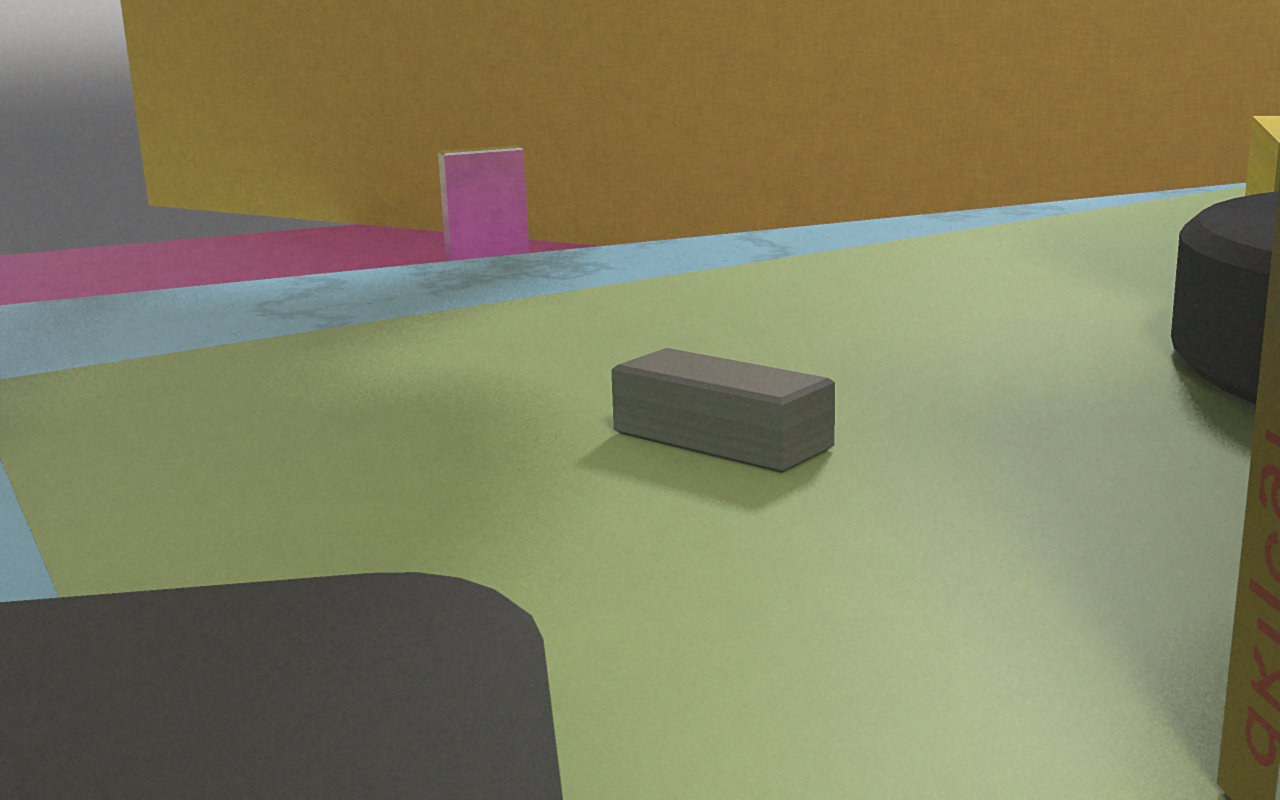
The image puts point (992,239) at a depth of five hundred seven millimetres.
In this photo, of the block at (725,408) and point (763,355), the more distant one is point (763,355).
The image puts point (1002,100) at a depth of three thousand four hundred forty-three millimetres.
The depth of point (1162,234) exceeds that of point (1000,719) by three hundred twenty-one millimetres.
